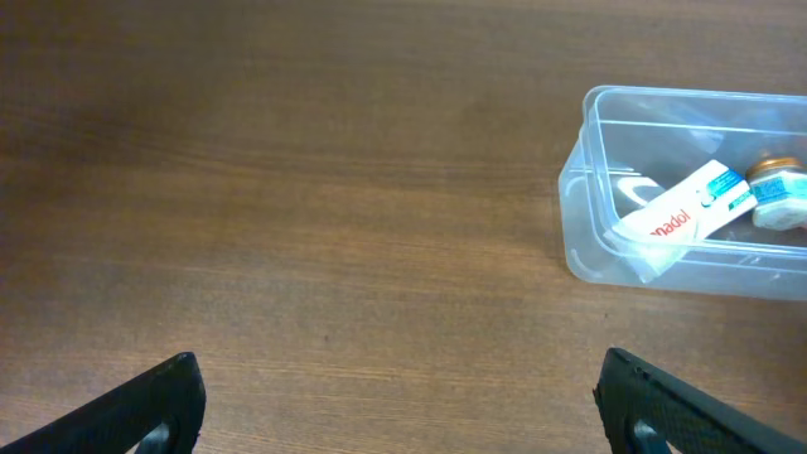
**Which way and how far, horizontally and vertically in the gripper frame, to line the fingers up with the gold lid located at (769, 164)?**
You'd move 31.6cm to the right and 3.2cm down.

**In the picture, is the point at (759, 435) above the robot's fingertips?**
No.

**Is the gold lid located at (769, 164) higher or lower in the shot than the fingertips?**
The gold lid located at (769, 164) is higher in the shot.

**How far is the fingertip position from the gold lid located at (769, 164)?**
Estimated at 41.6cm.

